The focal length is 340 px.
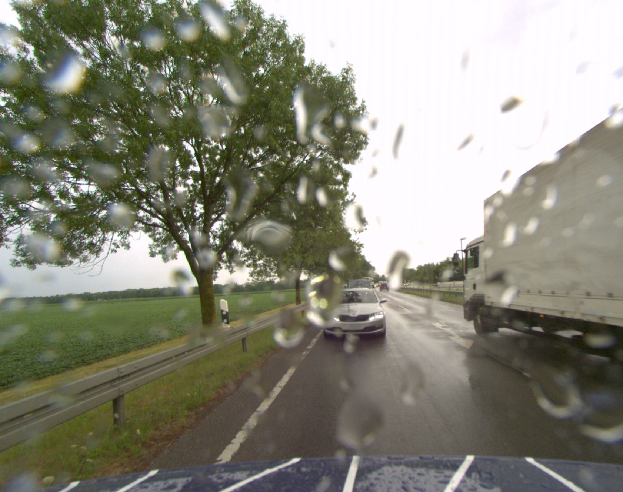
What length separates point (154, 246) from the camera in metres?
18.0

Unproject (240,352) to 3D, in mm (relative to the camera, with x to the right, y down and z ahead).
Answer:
(-1501, 2377, 7508)

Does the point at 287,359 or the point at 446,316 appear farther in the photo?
the point at 446,316

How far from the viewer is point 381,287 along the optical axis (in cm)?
6406

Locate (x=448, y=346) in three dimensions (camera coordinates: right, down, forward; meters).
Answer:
(3.42, 2.46, 7.70)

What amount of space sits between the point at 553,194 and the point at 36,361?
759 inches

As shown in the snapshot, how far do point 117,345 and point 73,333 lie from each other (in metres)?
10.6

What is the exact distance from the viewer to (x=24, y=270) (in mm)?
12107

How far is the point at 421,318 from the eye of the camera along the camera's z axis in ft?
45.6

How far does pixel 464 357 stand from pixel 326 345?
145 inches

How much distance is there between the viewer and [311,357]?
25.0 ft

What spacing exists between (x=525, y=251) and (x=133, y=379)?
6.08 metres

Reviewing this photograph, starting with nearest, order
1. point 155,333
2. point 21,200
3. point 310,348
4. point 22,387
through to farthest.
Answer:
point 310,348
point 21,200
point 22,387
point 155,333

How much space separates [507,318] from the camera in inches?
243

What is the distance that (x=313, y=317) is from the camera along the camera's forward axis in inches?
620

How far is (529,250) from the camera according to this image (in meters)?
5.35

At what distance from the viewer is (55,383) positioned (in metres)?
11.7

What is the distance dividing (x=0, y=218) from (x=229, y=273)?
9680 mm

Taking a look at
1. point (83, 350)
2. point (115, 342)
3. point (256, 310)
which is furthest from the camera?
point (256, 310)

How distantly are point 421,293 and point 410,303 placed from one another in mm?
15741

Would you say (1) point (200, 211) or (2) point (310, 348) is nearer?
(2) point (310, 348)

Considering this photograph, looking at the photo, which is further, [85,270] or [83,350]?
[83,350]

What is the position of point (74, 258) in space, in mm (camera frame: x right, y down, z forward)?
(-9000, 592, 14551)
